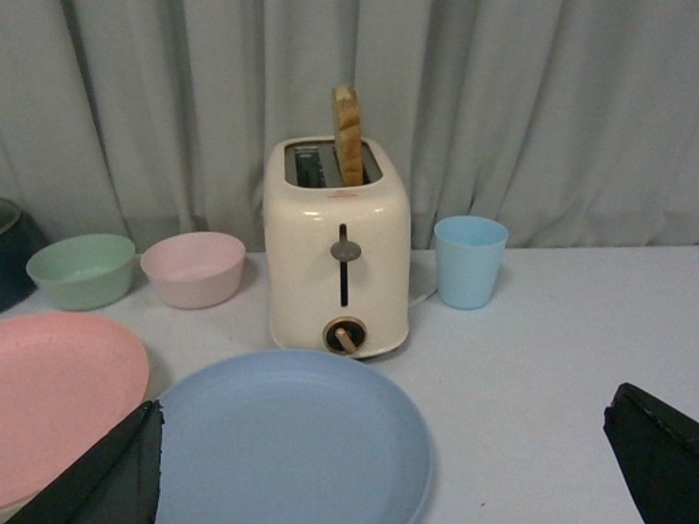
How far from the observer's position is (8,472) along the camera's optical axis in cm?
39.2

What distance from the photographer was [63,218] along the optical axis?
26.04 inches

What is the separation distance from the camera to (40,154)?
2.003 feet

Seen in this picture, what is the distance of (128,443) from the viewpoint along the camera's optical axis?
8.5 cm

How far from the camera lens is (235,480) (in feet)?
1.29

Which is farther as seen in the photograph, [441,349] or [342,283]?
[441,349]

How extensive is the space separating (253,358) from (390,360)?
0.13 meters

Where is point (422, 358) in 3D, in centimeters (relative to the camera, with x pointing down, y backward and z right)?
(9.4, -53.1, 7.0)

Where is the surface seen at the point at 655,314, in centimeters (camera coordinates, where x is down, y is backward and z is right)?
(5.8, -60.8, 33.2)

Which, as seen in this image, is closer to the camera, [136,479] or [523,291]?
[136,479]

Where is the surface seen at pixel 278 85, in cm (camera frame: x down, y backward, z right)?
(-18.8, -58.4, -7.6)

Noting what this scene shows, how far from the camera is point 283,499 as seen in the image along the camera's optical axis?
15.00 inches

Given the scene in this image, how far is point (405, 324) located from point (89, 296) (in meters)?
0.35

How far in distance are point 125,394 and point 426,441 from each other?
25.8 centimetres

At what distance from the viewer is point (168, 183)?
65.1 centimetres

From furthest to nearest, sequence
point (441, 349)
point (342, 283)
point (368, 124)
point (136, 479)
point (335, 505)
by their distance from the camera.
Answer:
point (368, 124), point (441, 349), point (342, 283), point (335, 505), point (136, 479)

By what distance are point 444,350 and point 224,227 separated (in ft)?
1.03

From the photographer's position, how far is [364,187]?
18.90 inches

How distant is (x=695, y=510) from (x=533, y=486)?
0.36m

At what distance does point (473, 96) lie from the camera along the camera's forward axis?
0.60m

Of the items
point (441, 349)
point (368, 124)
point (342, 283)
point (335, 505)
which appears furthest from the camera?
point (368, 124)

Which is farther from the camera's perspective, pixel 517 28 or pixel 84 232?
pixel 84 232

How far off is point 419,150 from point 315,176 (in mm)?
177
